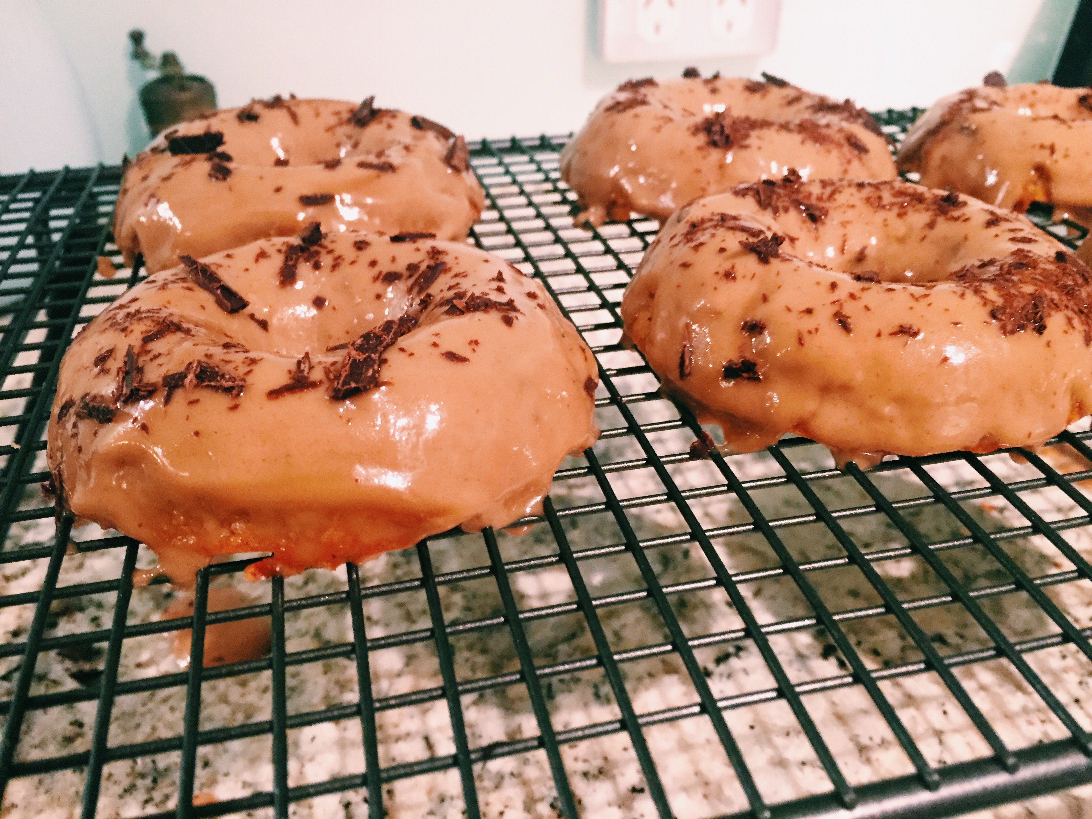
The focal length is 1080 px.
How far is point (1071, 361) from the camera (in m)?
0.182
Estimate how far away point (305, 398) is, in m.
0.160
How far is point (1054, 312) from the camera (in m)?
0.182
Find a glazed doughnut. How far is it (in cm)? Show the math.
Position in the image: (319, 401)
Edges: (48, 436), (594, 370)
Size in the image = sqrt((594 - 48)^2 + (436 - 370)^2) = 550 px
Actual size: about 8.4 cm
Distance from the camera = focal length * actual size / size in the image = 1080 * 8.4 / 550 = 16.5 cm
